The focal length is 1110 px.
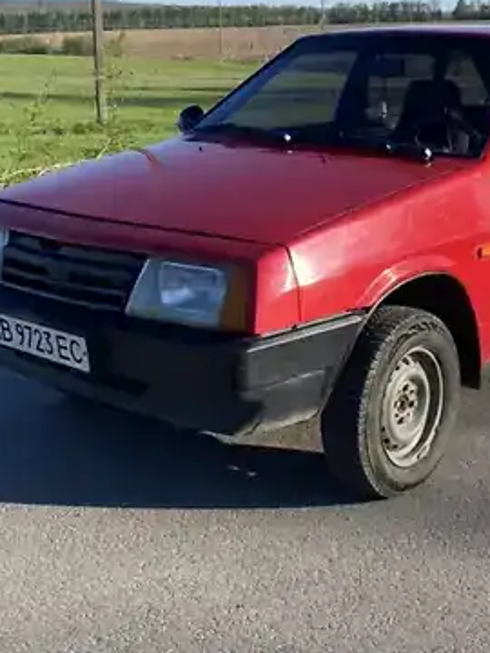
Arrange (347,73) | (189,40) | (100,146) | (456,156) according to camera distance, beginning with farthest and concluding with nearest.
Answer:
(189,40), (100,146), (347,73), (456,156)

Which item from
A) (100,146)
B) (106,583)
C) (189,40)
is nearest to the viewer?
(106,583)

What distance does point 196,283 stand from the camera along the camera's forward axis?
351 centimetres

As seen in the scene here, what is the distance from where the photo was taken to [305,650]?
3.08 metres

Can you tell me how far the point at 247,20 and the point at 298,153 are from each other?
7465cm

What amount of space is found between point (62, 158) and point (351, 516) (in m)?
9.30

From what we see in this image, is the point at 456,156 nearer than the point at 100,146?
Yes

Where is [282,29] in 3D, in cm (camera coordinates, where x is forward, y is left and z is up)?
(5632, -188, 1537)

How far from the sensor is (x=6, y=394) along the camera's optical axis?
16.6 feet

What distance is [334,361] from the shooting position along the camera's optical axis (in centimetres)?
362

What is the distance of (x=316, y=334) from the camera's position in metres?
3.53

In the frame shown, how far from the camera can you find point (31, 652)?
313cm

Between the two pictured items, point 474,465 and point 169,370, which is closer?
point 169,370

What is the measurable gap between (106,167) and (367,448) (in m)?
1.64

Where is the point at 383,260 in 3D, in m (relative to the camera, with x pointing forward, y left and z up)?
(3.71, -0.47, 0.22)

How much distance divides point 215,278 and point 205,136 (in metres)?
1.63

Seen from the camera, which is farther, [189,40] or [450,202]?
[189,40]

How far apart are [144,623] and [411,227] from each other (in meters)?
1.54

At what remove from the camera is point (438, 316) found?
13.4 ft

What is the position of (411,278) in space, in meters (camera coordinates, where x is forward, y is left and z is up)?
(3.80, -0.57, 0.17)

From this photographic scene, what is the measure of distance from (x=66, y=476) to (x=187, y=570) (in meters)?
0.86

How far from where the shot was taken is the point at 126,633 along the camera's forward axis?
320 cm

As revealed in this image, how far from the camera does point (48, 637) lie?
319 centimetres
